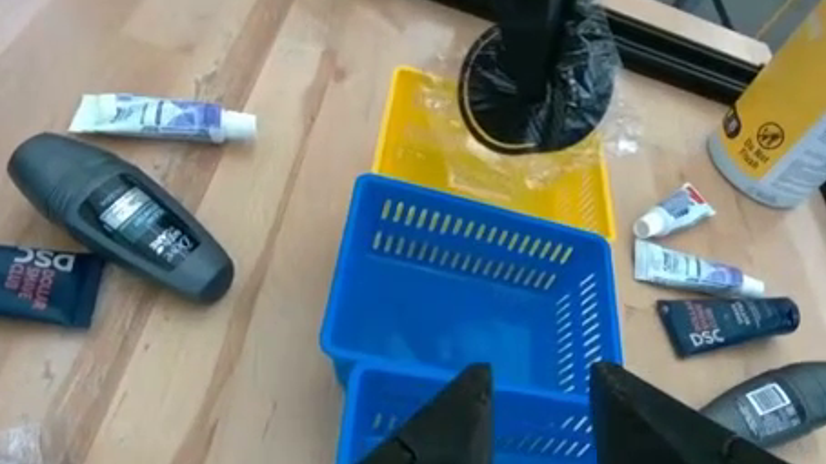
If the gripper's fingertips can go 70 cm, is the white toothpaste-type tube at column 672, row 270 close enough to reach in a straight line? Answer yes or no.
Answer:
yes
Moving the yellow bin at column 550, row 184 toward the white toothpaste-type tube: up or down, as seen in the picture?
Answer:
down
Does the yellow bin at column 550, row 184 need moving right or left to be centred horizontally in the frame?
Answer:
left
